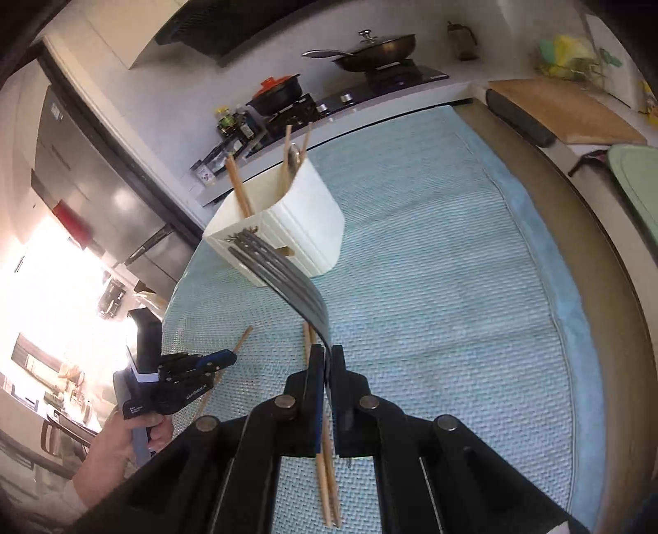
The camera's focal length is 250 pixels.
Question: Could you estimate how far the holder at pixel (284, 230) is from the camera?
Answer: approximately 297 millimetres

Question: Looking at this photo, what's the depth of the point at (471, 411)?
Answer: approximately 165 millimetres

Question: what is distance of the point at (456, 388) to the camera
Answer: approximately 183 millimetres

Question: For this image, determine the depth of the point at (524, 256).
Answer: approximately 210 millimetres

Question: I'd like the distance from the camera to the point at (286, 305).
Answer: approximately 346 millimetres

Question: Need the farther of the point at (316, 482) and the point at (445, 138) from the camera.
Answer: the point at (445, 138)

Question: Where along the depth axis is the point at (262, 359), counting from the camera?
Answer: approximately 311 millimetres

